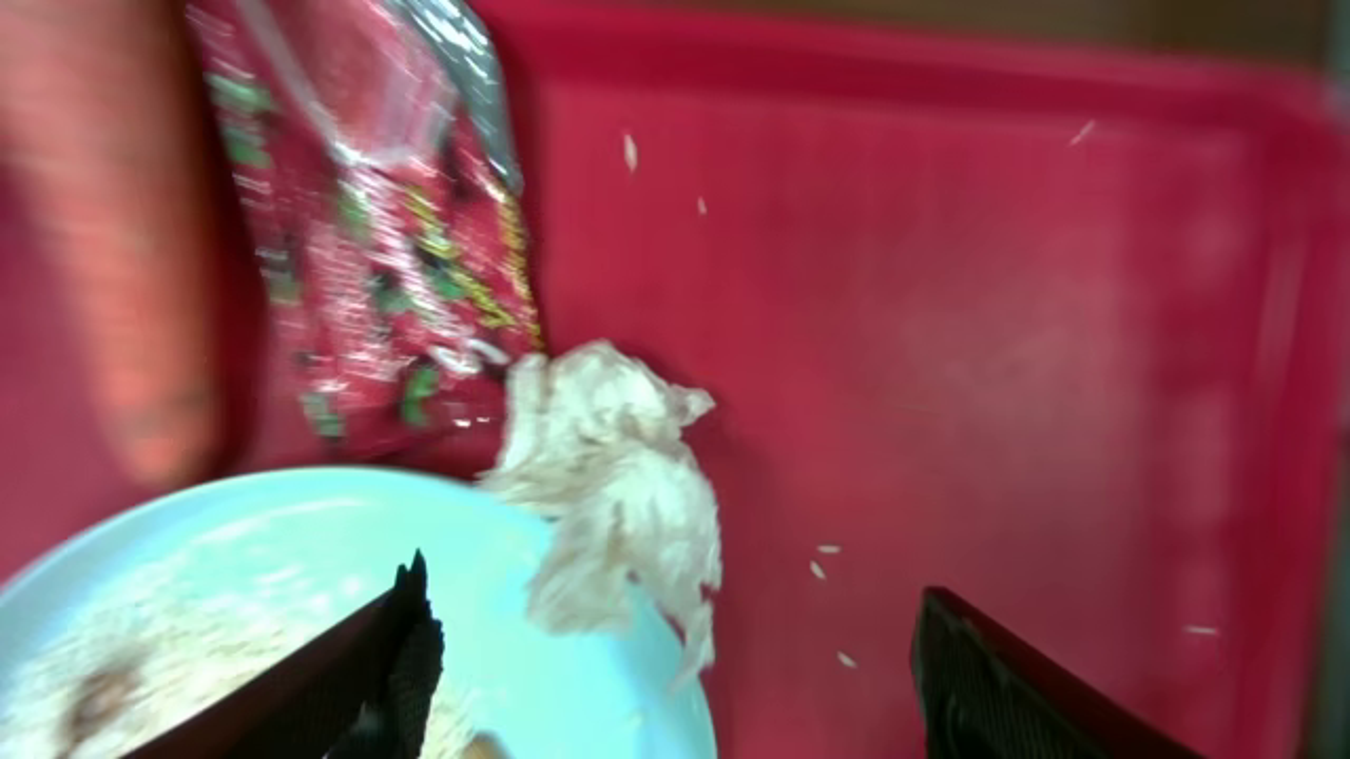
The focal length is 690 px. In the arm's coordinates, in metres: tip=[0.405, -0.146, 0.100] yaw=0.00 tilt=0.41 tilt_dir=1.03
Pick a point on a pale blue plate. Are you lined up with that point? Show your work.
Pale blue plate: pixel (317, 532)
Going straight down, the gripper lands at: (610, 499)
Gap right in the image ≈ -0.069 m
Gap up in the image ≈ -0.012 m
Image right, in the arm's axes = (cos(yaw), sin(yaw)) = (cos(0.00), sin(0.00)) = (1.000, 0.000)
Image up, in the arm's axes = (-sin(yaw), cos(yaw)) = (0.000, 1.000)
Move = gap right × image right + gap up × image up = -0.069 × (1.000, 0.000) + (-0.012) × (0.000, 1.000) = (-0.069, -0.012) m
Goal = tip + move = (0.405, -0.146) + (-0.069, -0.012) = (0.336, -0.158) m
Distance to move = √((-0.069)² + (-0.012)²) = 0.070 m
Lined up (within 0.02 m)? 0.070 ≥ 0.02, so no
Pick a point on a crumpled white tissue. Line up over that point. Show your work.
Crumpled white tissue: pixel (612, 496)
Going straight down, the gripper lands at: (610, 499)
Gap right in the image ≈ 0.001 m
Gap up in the image ≈ 0.001 m
Image right, in the arm's axes = (cos(yaw), sin(yaw)) = (cos(0.00), sin(0.00)) = (1.000, 0.000)
Image up, in the arm's axes = (-sin(yaw), cos(yaw)) = (0.000, 1.000)
Move = gap right × image right + gap up × image up = 0.001 × (1.000, 0.000) + 0.001 × (0.000, 1.000) = (0.001, 0.001) m
Goal = tip + move = (0.405, -0.146) + (0.001, 0.001) = (0.406, -0.145) m
Distance to move = √(0.001² + 0.001²) = 0.001 m
Lined up before the move (within 0.02 m)? 0.001 < 0.02, so yes
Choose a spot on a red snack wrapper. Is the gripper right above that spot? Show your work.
Red snack wrapper: pixel (372, 232)
Going straight down, the gripper lands at: (610, 499)
Gap right in the image ≈ -0.054 m
Gap up in the image ≈ 0.061 m
Image right, in the arm's axes = (cos(yaw), sin(yaw)) = (cos(0.00), sin(0.00)) = (1.000, 0.000)
Image up, in the arm's axes = (-sin(yaw), cos(yaw)) = (0.000, 1.000)
Move = gap right × image right + gap up × image up = -0.054 × (1.000, 0.000) + 0.061 × (0.000, 1.000) = (-0.054, 0.061) m
Goal = tip + move = (0.405, -0.146) + (-0.054, 0.061) = (0.351, -0.085) m
Distance to move = √((-0.054)² + 0.061²) = 0.081 m
Lined up (within 0.02 m)? 0.081 ≥ 0.02, so no
